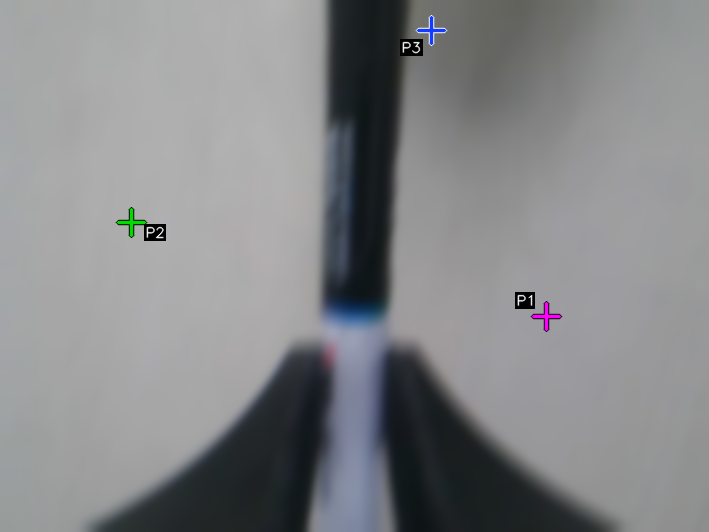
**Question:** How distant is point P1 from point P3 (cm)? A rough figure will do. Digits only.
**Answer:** 9

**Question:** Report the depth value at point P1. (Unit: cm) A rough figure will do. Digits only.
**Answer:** 16

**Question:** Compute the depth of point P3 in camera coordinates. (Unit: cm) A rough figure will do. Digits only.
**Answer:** 15

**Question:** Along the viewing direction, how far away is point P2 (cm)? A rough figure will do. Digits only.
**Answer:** 20

